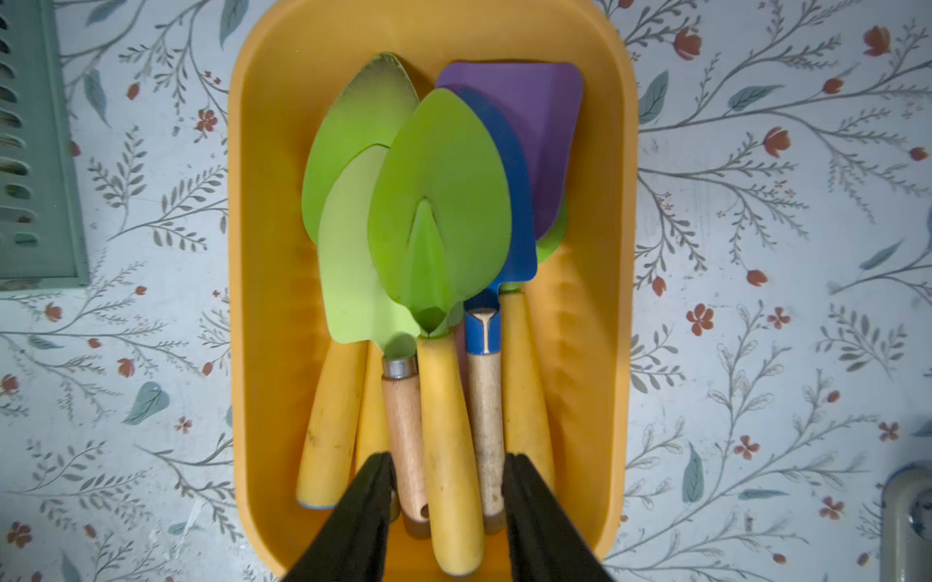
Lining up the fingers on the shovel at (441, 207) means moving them 0.005 meters to the left and 0.055 meters up.
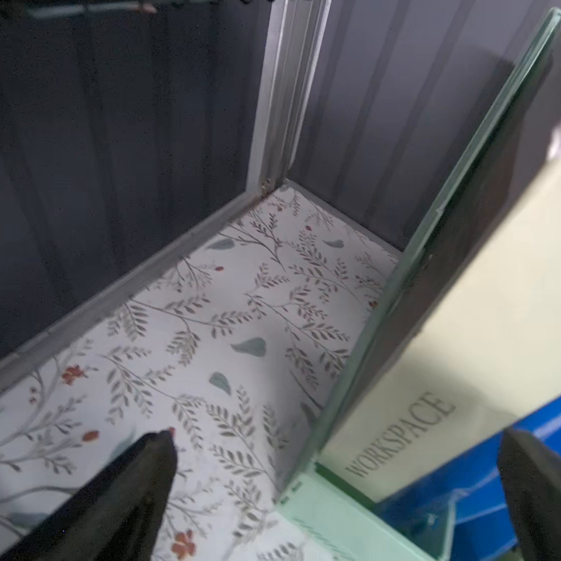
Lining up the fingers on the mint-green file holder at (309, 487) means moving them 0.011 meters to the left and 0.098 meters down.
